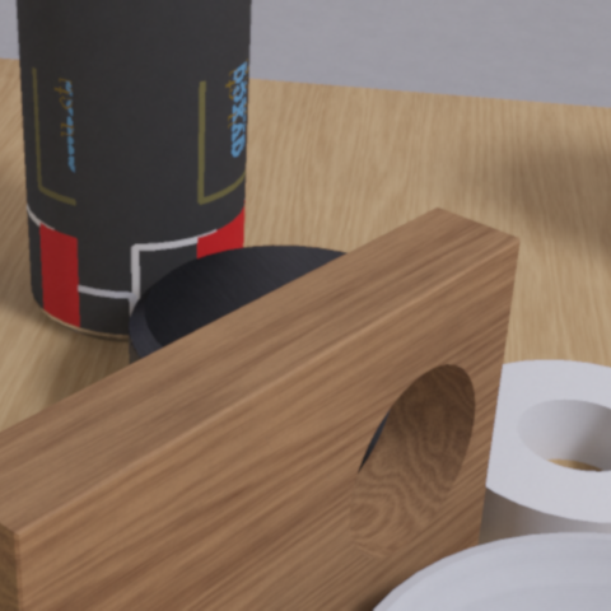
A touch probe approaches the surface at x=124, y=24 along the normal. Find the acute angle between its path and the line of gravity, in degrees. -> 90°
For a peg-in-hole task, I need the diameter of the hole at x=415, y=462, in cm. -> 4.4 cm
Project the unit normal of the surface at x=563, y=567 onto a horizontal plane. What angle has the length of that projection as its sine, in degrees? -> 69°
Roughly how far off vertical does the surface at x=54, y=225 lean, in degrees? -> 0°
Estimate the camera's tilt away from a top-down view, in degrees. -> 61°
